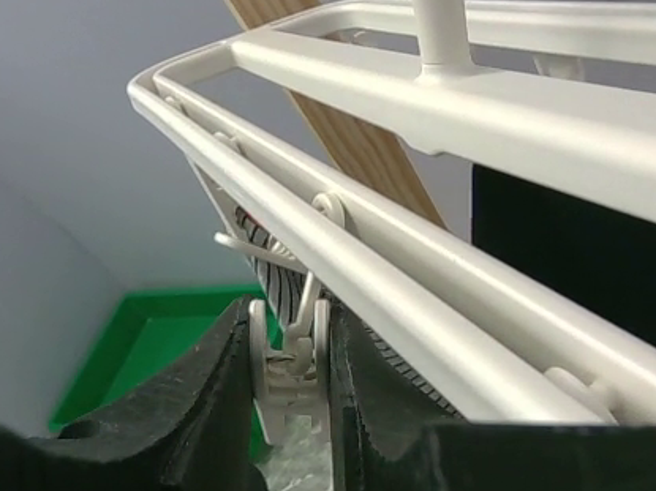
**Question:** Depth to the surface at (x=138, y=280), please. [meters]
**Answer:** 1.02

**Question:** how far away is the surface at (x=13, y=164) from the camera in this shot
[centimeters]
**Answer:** 87

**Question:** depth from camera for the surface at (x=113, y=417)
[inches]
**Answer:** 3

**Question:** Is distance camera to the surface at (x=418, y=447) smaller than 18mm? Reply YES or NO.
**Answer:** NO.

